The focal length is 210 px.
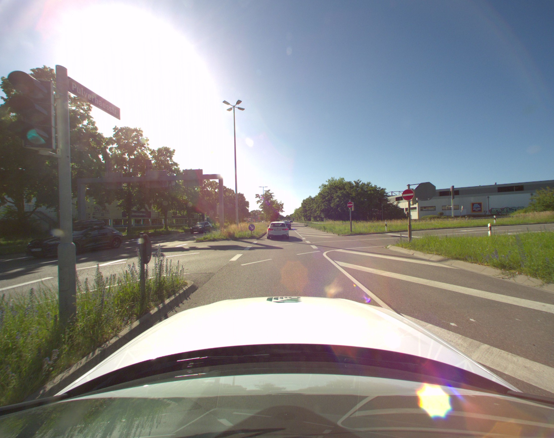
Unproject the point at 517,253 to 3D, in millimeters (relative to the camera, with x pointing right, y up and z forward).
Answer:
(7108, -1062, 6228)

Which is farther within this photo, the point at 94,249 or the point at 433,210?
the point at 433,210

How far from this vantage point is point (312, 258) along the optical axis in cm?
804

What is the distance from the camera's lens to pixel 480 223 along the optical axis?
22152 millimetres

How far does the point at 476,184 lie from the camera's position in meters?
50.7

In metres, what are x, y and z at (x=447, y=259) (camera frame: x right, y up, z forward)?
(5.76, -1.42, 7.15)

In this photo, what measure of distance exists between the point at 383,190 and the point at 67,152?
5977cm

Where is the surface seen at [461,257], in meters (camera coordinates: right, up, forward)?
(6.03, -1.31, 6.92)

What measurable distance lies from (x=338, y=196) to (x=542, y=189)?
38524mm

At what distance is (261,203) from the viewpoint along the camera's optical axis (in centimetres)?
6337

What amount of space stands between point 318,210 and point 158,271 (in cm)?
7110

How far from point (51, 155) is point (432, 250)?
10.7 m

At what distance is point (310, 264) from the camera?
7.06 meters

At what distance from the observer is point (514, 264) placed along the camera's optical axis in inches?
214

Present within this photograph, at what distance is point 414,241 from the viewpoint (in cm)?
996

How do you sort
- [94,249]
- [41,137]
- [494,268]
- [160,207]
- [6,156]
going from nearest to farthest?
1. [41,137]
2. [494,268]
3. [94,249]
4. [6,156]
5. [160,207]

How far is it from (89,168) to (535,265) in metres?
32.5

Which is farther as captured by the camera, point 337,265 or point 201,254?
point 201,254

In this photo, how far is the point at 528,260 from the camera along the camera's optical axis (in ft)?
17.6

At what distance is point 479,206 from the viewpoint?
50107mm

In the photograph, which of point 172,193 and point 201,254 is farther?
point 172,193

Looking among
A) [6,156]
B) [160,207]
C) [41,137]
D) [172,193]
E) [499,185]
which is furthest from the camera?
[499,185]

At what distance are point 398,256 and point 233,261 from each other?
6.61 metres
